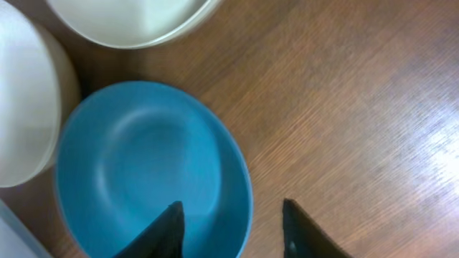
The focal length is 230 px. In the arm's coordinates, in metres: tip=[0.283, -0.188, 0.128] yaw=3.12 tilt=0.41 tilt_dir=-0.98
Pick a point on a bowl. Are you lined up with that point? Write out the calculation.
Bowl: pixel (150, 155)
Going straight down, the gripper lands at: (262, 151)
Error right in the picture ≈ -0.121 m
Error up in the picture ≈ -0.011 m
Picture right, in the arm's axes = (cos(yaw), sin(yaw)) = (cos(3.12), sin(3.12)) = (-1.000, 0.022)
Picture up, in the arm's axes = (-sin(yaw), cos(yaw)) = (-0.022, -1.000)
Move = error right × picture right + error up × picture up = -0.121 × (-1.000, 0.022) + (-0.011) × (-0.022, -1.000) = (0.121, 0.008) m
New position = tip + move = (0.283, -0.188) + (0.121, 0.008) = (0.404, -0.180) m
Length of the move = √(0.121² + 0.008²) = 0.121 m
Lined up (within 0.02 m)? 0.121 ≥ 0.02, so no
